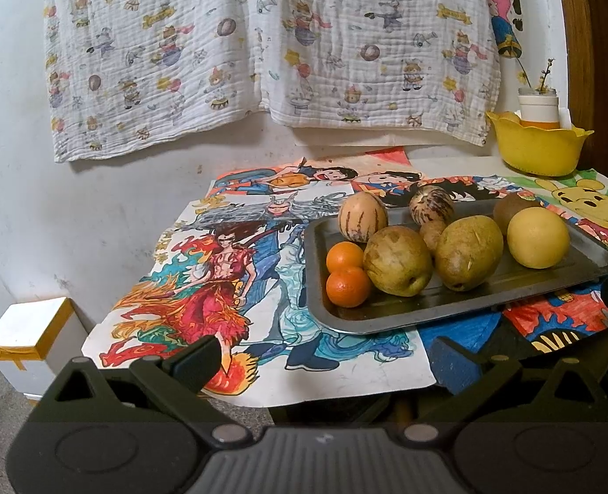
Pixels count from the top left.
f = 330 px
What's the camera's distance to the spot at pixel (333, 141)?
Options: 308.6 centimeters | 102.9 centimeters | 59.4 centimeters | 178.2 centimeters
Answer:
59.4 centimeters
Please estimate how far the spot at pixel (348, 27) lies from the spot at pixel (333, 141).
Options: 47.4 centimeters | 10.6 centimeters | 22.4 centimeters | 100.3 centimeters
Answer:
22.4 centimeters
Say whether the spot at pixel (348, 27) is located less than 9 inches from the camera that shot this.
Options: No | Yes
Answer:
No
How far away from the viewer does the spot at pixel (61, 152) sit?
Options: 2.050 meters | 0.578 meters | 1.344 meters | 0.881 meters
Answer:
0.578 meters
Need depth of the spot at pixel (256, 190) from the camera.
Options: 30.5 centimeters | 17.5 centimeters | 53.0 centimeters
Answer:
53.0 centimeters
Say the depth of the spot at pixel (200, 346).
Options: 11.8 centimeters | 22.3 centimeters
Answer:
11.8 centimeters
